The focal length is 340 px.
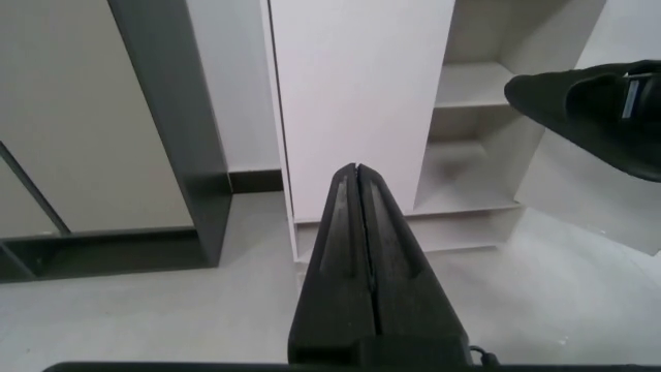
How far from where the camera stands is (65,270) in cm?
65.5

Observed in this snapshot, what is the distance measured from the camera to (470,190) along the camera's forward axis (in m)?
0.651

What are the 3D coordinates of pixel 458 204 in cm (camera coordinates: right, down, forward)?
(24.2, 2.4, 63.0)

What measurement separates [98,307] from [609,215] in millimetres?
903

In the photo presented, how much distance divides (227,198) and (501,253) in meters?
0.618

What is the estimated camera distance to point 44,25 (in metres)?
0.393

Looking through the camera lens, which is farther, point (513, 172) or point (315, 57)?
point (513, 172)

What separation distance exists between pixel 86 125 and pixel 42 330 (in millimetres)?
391

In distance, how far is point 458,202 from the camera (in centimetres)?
63.2

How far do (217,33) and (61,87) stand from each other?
0.295m

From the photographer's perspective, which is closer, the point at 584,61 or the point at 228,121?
the point at 584,61

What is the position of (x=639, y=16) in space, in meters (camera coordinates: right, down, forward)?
(0.410, -0.231, 0.440)

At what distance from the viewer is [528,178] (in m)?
0.589

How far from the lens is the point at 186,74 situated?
22.97 inches

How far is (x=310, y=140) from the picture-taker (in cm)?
51.7

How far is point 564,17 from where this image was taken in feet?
1.656

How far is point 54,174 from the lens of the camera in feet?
1.680

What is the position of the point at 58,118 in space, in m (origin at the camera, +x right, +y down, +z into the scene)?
(-0.372, -0.101, 0.460)

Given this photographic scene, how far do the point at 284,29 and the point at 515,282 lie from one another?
0.608 meters

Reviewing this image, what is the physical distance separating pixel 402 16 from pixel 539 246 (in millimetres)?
573
